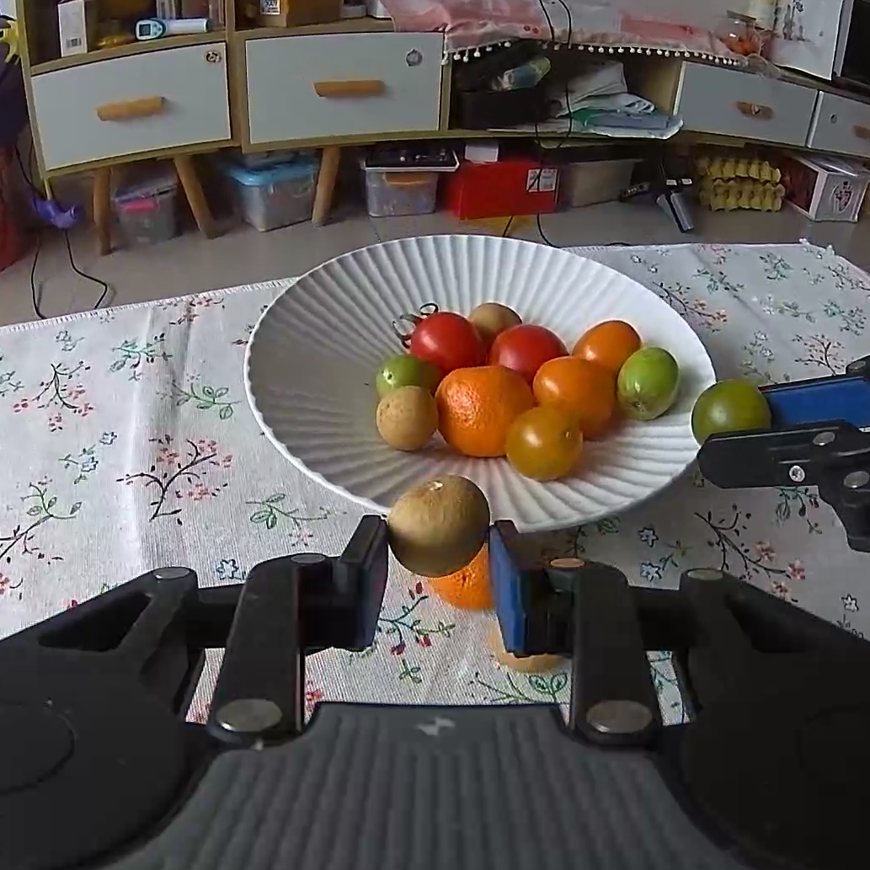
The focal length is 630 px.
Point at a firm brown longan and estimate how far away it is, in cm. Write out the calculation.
Position in the image: (439, 525)
Edge pixels: (428, 479), (452, 574)
Apparent span = √((452 − 428)² + (574 − 479)²) = 98 px
Actual span ≈ 2.4 cm
Distance from the camera = focal length × actual span / apparent span = 630 × 2.4 / 98 = 15.4 cm
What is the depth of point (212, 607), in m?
0.093
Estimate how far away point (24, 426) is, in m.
0.279
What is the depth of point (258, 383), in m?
0.251
